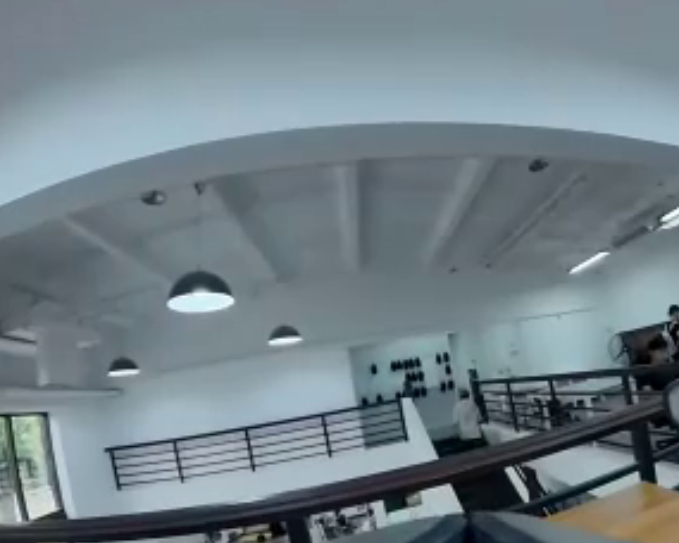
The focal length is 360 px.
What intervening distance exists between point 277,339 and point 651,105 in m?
5.32

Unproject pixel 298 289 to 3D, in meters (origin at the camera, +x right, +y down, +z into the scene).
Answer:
(-0.738, 0.315, 6.776)

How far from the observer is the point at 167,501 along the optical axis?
19.481 ft

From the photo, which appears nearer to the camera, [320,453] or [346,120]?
[346,120]

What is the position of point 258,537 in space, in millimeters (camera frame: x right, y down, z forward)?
(-2150, 5647, 6857)

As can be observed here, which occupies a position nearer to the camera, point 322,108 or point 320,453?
point 322,108

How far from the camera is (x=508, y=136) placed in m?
1.35

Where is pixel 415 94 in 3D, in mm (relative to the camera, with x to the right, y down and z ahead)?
(256, -685, 1332)

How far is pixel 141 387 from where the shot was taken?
21.907 feet

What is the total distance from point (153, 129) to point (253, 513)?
4.398 ft

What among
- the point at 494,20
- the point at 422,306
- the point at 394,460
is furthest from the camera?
the point at 422,306

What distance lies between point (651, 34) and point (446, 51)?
5.044 feet

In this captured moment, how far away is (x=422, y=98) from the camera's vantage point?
1.32 meters

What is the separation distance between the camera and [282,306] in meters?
6.71

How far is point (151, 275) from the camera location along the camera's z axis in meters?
5.16

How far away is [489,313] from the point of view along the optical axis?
21.639 ft

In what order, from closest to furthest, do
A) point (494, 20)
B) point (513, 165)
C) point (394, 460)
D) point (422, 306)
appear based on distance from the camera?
point (494, 20) → point (513, 165) → point (394, 460) → point (422, 306)

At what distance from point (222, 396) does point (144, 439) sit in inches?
71.09

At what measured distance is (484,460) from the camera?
95.4 centimetres

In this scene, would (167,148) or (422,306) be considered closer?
(167,148)

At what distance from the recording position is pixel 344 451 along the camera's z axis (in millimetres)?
6032

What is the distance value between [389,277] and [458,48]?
18.227 ft

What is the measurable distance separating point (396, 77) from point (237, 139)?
0.63m
